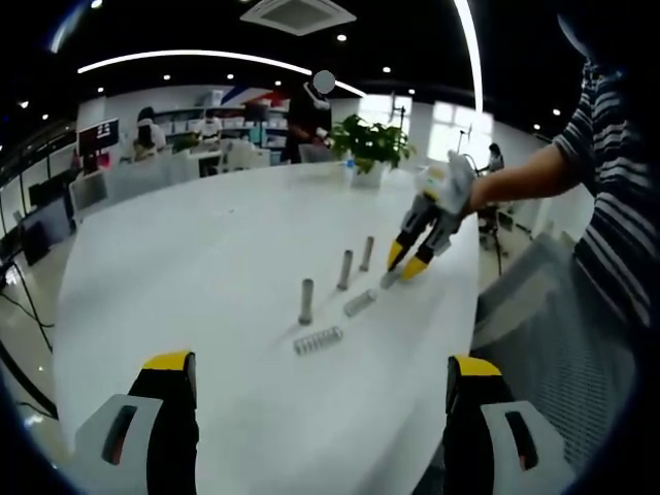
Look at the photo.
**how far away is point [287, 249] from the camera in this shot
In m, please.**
about 0.395m

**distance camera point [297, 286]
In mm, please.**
about 307mm

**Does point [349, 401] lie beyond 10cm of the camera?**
yes

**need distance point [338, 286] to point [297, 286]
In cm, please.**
about 5.9cm

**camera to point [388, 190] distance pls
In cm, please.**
about 93.8cm

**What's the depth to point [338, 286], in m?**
about 0.309m

